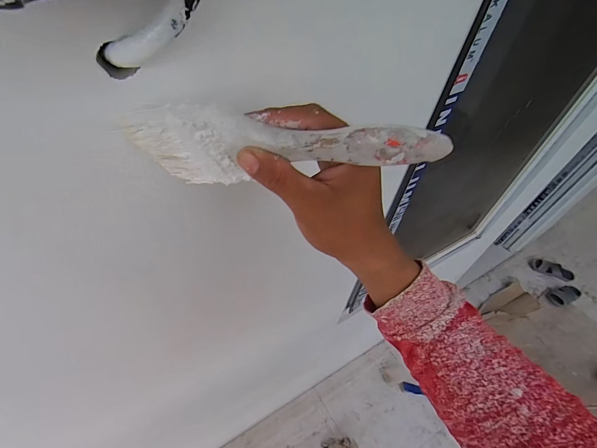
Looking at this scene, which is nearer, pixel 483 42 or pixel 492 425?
pixel 492 425

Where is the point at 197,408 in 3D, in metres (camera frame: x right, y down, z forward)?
(-0.492, 0.896, 1.512)

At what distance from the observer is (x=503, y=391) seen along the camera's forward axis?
231mm

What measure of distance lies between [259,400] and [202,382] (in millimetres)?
309

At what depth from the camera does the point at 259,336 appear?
5.485 feet

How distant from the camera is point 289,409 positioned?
1624 millimetres

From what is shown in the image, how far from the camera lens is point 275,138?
20.1cm

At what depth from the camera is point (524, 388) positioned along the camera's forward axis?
0.231 meters

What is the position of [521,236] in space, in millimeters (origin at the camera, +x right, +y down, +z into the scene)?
(1435, 80, 2162)

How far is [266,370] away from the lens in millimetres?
1656

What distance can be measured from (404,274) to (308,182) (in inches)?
3.86

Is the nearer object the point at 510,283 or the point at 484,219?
the point at 484,219

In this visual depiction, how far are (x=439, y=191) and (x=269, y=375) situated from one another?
4.003 feet

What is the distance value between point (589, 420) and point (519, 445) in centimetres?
5.0

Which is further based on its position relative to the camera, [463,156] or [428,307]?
[463,156]

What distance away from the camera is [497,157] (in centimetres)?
100.4

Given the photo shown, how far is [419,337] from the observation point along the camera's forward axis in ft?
0.778

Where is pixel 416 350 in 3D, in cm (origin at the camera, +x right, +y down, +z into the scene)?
(8.9, 9.7, 24.9)

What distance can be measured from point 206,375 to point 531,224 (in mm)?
2125

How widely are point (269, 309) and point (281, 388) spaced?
40.5 centimetres

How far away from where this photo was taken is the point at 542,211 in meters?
1.997

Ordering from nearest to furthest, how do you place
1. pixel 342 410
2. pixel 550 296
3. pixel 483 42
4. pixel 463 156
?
pixel 483 42, pixel 463 156, pixel 342 410, pixel 550 296

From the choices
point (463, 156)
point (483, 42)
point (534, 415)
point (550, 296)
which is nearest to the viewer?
point (534, 415)
